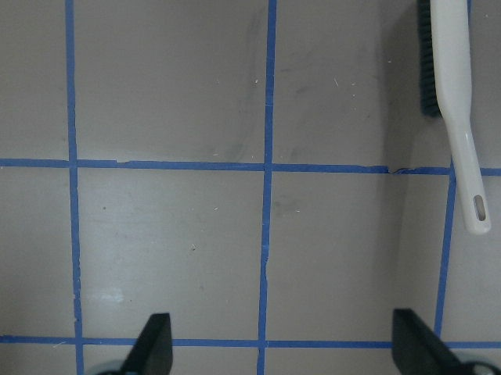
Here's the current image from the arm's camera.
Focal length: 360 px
Sideways move to line up with the brush handle at <449, 13>, please. [inches]
right by 7.8 inches
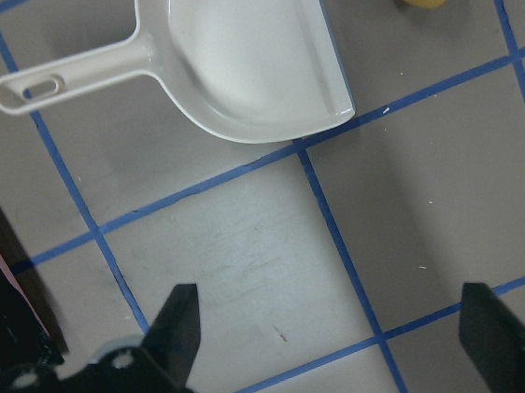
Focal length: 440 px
Sideways move to line up with the dustpan handle at <65, 77>, please. [inches]
left by 8.3 inches
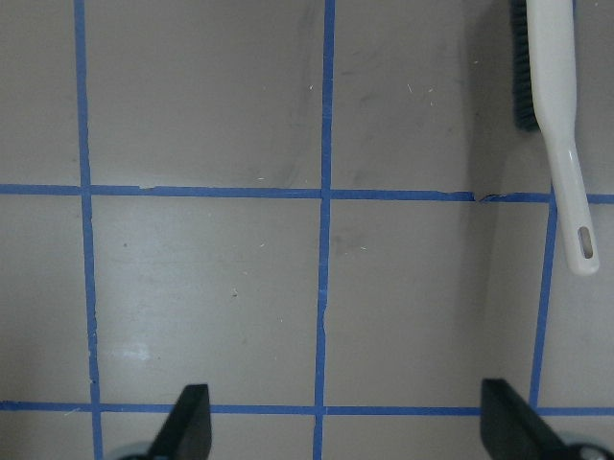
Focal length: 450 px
Sideways move to line up with the brush handle at <549, 16>, please. [inches]
right by 7.7 inches
